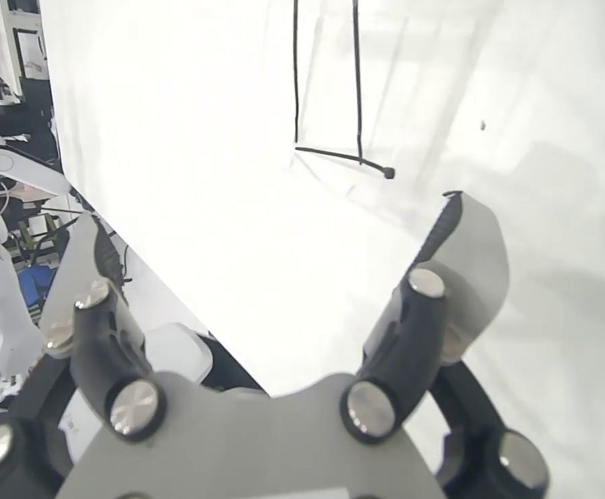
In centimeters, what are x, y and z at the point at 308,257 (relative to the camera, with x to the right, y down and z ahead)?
(0.5, 0.3, 24.1)

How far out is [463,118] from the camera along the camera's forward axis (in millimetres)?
151

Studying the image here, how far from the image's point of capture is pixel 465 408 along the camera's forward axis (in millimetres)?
90

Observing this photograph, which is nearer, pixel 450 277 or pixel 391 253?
pixel 450 277

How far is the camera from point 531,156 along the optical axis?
142 millimetres

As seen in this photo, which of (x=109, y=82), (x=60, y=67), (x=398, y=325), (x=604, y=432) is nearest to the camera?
(x=398, y=325)

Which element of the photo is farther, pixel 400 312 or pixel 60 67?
pixel 60 67

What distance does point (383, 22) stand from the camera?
15.3 cm

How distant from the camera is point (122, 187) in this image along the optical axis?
0.434 meters

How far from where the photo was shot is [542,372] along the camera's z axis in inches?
6.83

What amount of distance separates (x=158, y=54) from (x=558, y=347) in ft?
1.254

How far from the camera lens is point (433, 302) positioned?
0.271 feet

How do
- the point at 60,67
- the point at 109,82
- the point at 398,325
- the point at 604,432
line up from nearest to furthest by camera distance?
the point at 398,325 < the point at 604,432 < the point at 109,82 < the point at 60,67

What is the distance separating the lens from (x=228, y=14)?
20.7 cm

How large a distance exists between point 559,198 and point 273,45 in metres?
0.184

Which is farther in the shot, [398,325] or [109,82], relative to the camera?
[109,82]

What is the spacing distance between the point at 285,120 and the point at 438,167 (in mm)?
107

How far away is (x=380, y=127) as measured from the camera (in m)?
0.175

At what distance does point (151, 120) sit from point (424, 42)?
0.305m

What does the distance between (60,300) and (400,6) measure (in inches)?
7.70

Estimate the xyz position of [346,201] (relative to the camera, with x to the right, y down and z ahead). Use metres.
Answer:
(0.029, -0.034, 0.205)

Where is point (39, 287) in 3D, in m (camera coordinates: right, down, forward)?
(-1.989, 0.289, 2.134)

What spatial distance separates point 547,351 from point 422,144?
11.3cm
